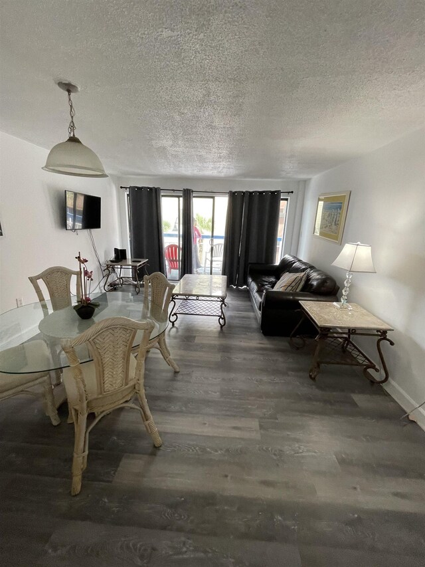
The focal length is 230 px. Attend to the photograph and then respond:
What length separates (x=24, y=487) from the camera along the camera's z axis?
52.7 inches

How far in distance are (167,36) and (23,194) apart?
2754 millimetres

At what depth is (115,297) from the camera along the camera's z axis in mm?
2621

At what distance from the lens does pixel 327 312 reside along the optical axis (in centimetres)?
240

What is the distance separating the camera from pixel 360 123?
6.39 ft

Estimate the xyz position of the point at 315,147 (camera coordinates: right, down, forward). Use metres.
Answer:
(1.21, -1.59, 2.65)

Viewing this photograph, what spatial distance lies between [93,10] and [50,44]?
38 cm

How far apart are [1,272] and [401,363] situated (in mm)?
4295

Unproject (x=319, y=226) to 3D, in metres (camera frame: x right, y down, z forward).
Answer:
(1.93, -1.02, 4.09)

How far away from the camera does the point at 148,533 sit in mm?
1169

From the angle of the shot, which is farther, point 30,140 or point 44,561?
point 30,140

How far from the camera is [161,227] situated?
208 inches

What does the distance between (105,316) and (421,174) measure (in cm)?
308

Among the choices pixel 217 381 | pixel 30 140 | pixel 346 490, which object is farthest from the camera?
pixel 30 140

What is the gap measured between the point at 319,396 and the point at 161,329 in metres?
1.59

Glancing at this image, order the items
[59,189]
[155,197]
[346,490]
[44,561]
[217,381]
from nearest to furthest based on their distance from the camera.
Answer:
1. [44,561]
2. [346,490]
3. [217,381]
4. [59,189]
5. [155,197]

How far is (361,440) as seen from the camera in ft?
5.59

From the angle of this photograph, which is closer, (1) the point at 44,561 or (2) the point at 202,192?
(1) the point at 44,561

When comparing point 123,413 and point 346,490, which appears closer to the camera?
point 346,490

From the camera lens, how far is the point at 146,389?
84.0 inches

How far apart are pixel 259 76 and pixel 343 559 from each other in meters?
2.60

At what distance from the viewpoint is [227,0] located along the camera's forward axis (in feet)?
2.85

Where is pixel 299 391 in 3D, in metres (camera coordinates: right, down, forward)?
(0.84, 1.03, 2.17)
